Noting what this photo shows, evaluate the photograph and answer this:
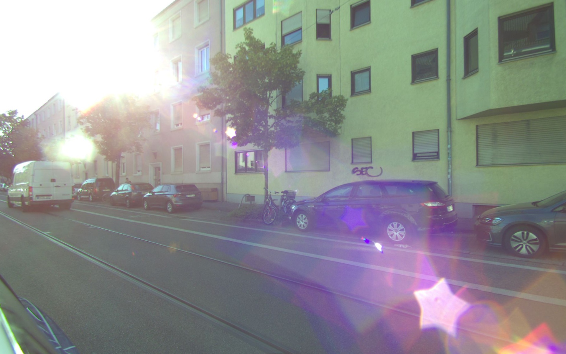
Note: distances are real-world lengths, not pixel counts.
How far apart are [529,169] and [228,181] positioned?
13543 millimetres

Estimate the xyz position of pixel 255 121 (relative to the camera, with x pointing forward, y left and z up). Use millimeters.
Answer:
(11223, 890, 2031)

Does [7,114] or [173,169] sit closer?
[173,169]

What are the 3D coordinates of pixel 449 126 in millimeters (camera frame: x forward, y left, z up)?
(9821, -5696, 1606)

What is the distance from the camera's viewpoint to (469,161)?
372 inches

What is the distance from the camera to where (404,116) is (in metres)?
10.7

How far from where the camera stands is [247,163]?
16503 mm

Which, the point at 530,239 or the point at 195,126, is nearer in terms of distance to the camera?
the point at 530,239

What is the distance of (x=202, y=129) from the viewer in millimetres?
19211

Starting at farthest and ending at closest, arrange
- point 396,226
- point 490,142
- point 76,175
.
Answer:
point 76,175, point 490,142, point 396,226

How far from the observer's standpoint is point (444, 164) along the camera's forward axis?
9.91m

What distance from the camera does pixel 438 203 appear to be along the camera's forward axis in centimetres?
656

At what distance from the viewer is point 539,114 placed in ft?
27.3

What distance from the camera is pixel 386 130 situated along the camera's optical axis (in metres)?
11.2

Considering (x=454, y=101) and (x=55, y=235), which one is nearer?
(x=55, y=235)

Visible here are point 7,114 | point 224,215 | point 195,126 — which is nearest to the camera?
point 224,215

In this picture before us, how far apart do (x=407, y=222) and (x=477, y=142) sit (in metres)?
4.62

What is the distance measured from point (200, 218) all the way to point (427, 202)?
9235 mm

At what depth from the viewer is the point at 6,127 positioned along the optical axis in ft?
164

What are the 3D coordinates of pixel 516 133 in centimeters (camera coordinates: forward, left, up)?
(872, -706, 123)

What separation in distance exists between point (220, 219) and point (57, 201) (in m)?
8.83

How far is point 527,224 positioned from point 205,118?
58.4ft

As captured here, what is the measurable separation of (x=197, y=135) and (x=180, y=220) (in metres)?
9.23
